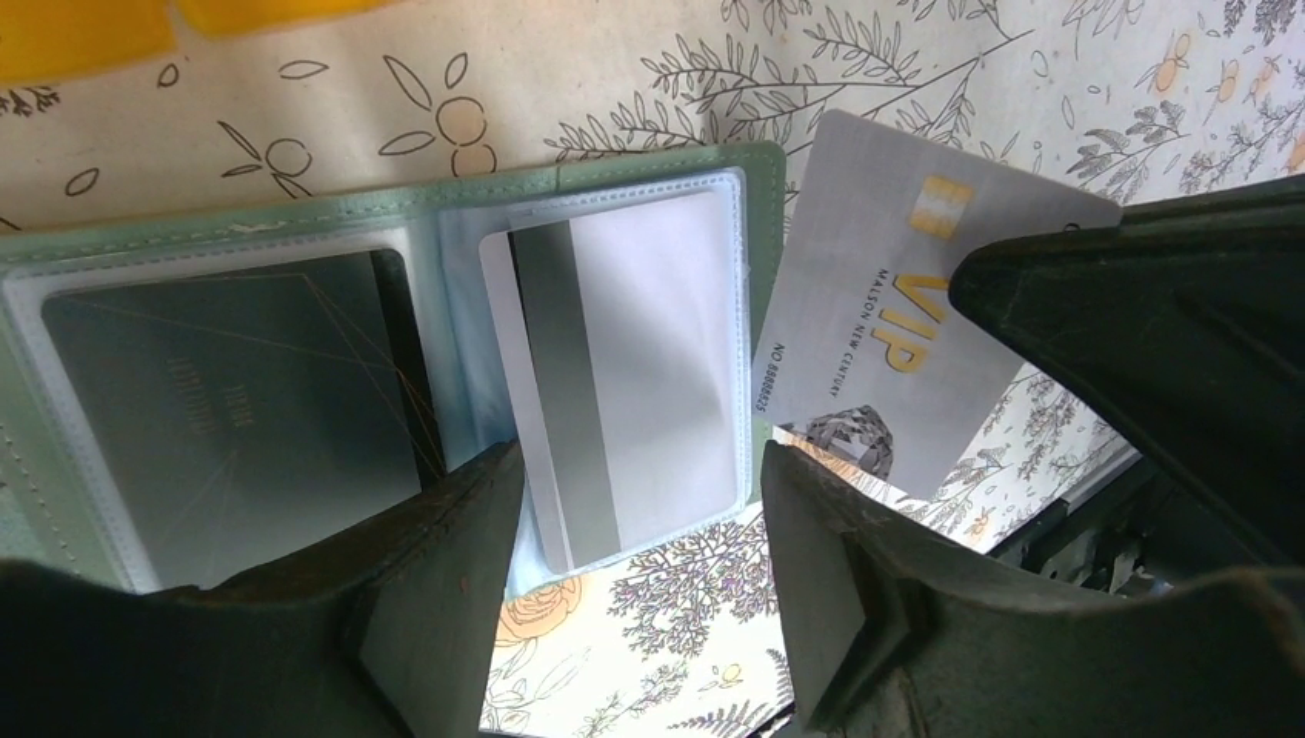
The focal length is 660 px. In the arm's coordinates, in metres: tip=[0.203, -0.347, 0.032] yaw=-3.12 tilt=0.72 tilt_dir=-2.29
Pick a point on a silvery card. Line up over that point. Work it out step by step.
Silvery card: at (881, 375)
Spot straight below the gripper: (617, 435)
Gap right in the picture ≈ 0.048 m
Gap up in the picture ≈ 0.017 m
Picture right, in the arm's axes = (cos(yaw), sin(yaw)) = (cos(-3.12), sin(-3.12)) = (-1.000, -0.022)
Picture up, in the arm's axes = (-sin(yaw), cos(yaw)) = (0.022, -1.000)
Move = gap right × picture right + gap up × picture up = 0.048 × (-1.000, -0.022) + 0.017 × (0.022, -1.000) = (-0.048, -0.018) m
Target = tip + move = (0.203, -0.347) + (-0.048, -0.018) = (0.155, -0.365) m
Distance to move = √((-0.048)² + (-0.018)²) = 0.051 m
Lined up before the move (within 0.02 m)? 0.051 ≥ 0.02, so no
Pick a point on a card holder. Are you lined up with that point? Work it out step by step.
Card holder: at (151, 372)
Spot straight below the gripper: (617, 435)
Gap right in the picture ≈ -0.087 m
Gap up in the picture ≈ 0.031 m
Picture right, in the arm's axes = (cos(yaw), sin(yaw)) = (cos(-3.12), sin(-3.12)) = (-1.000, -0.022)
Picture up, in the arm's axes = (-sin(yaw), cos(yaw)) = (0.022, -1.000)
Move = gap right × picture right + gap up × picture up = -0.087 × (-1.000, -0.022) + 0.031 × (0.022, -1.000) = (0.088, -0.029) m
Target = tip + move = (0.203, -0.347) + (0.088, -0.029) = (0.291, -0.376) m
Distance to move = √(0.088² + (-0.029)²) = 0.093 m
Lined up (within 0.02 m)? 0.093 ≥ 0.02, so no
